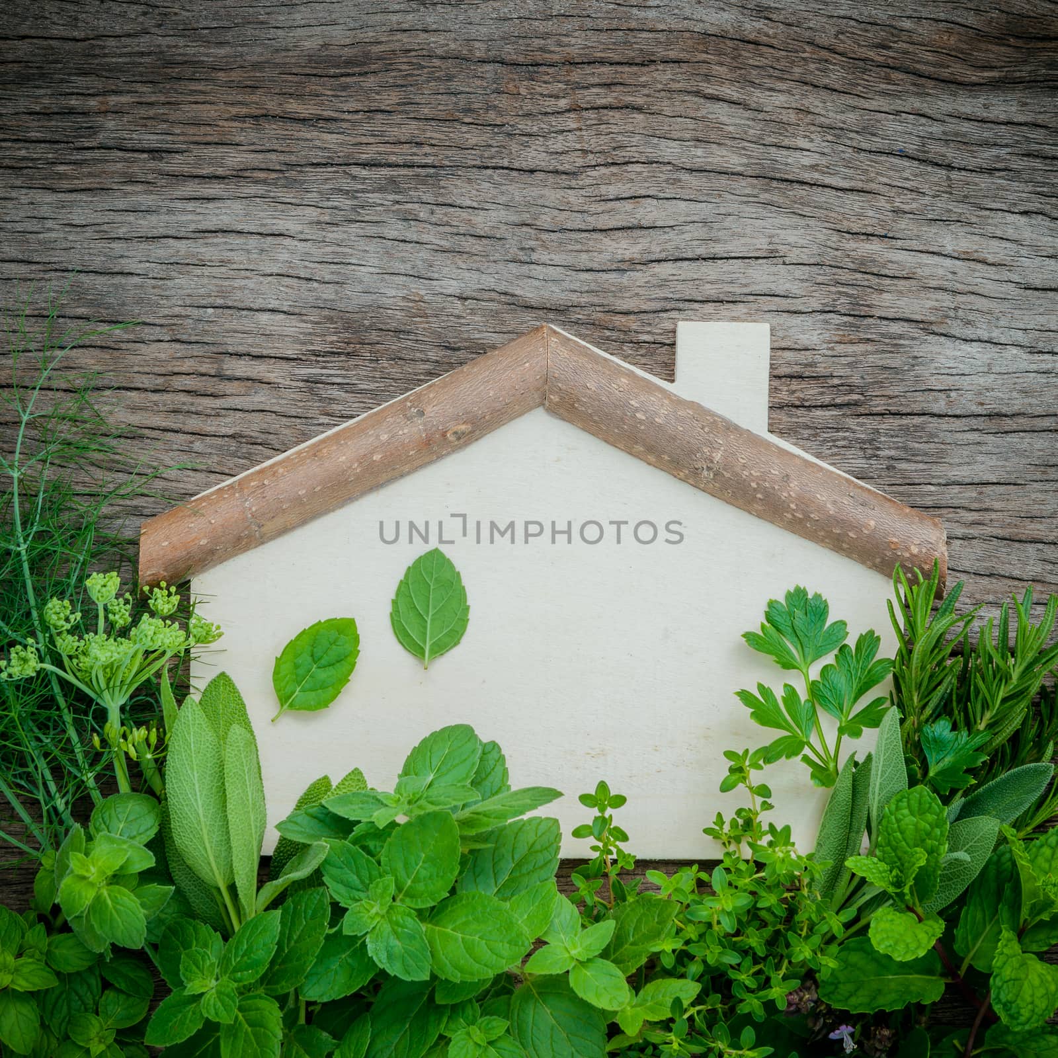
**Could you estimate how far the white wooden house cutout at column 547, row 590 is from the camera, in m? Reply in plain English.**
The z-distance from the camera to the white wooden house cutout at column 547, row 590 is 0.345 m.

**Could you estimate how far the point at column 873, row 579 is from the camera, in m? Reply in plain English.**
The z-distance from the camera to the point at column 873, row 579 is 0.345 m.

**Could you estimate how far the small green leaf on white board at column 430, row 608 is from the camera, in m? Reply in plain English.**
The z-distance from the camera to the small green leaf on white board at column 430, row 608 is 0.340 m.

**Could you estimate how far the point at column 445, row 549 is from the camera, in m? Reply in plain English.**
The z-distance from the camera to the point at column 445, row 549 is 0.346 m.

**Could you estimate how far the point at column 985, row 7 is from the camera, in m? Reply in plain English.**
The z-distance from the camera to the point at column 985, row 7 is 0.368 m.

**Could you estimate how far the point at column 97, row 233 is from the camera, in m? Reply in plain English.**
The z-distance from the camera to the point at column 97, row 233 is 0.364 m.

